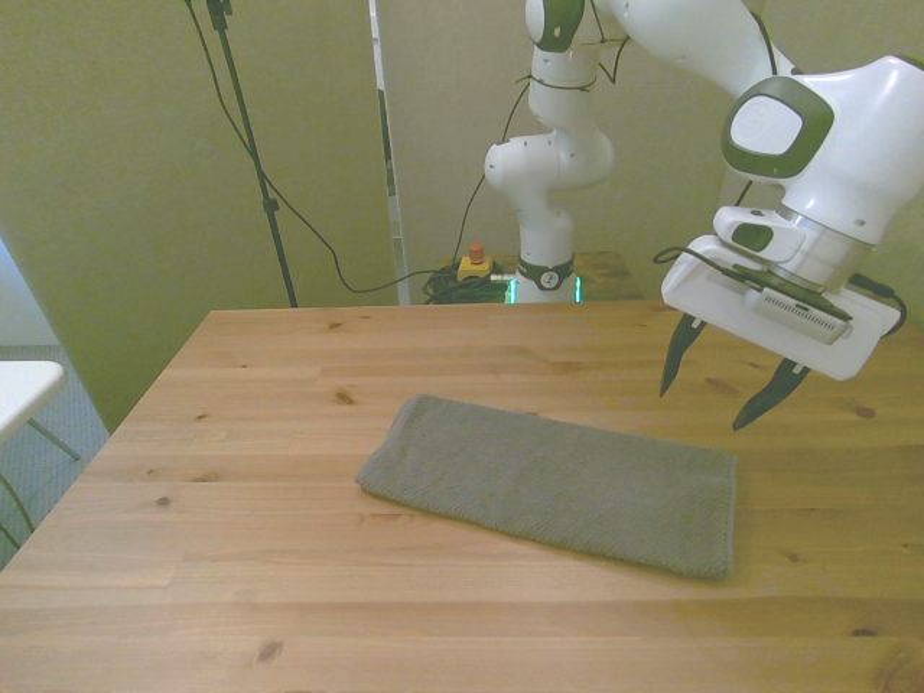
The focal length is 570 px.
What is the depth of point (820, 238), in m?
0.48
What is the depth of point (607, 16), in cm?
75.3
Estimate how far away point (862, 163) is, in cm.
45.3
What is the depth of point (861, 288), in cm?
52.0
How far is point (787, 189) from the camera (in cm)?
51.5
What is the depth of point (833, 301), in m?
0.52
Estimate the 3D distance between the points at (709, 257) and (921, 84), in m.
0.19
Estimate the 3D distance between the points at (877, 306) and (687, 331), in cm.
15.9
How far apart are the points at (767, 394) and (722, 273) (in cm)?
13.8
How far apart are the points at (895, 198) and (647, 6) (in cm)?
34.2
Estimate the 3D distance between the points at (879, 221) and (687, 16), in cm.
31.1
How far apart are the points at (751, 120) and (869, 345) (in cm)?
23.3
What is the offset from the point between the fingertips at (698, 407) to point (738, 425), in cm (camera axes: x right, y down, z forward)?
3.5, 1.6, -1.7
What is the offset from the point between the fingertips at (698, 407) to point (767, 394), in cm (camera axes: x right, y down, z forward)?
5.4, -1.7, -3.9
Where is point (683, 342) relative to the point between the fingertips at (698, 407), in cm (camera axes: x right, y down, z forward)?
-2.9, -7.0, -3.4
